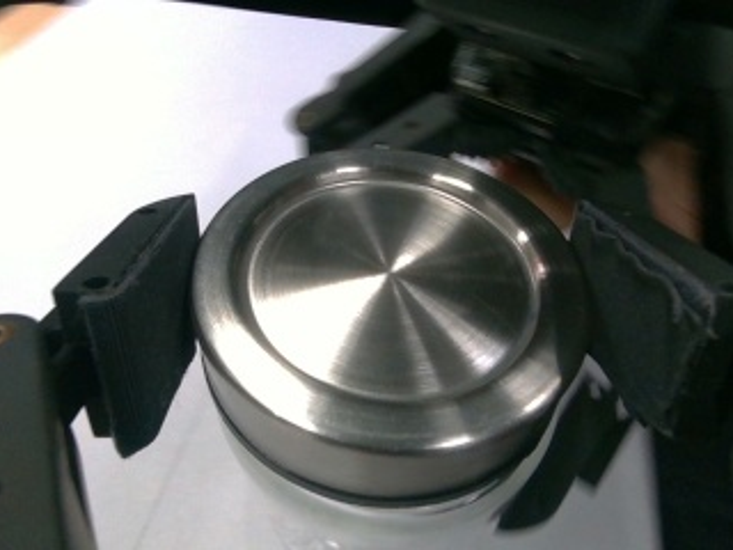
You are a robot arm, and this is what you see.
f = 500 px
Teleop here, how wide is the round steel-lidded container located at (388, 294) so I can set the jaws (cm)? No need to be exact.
Approx. 6 cm.
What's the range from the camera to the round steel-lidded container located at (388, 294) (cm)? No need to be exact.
Approx. 8 cm.
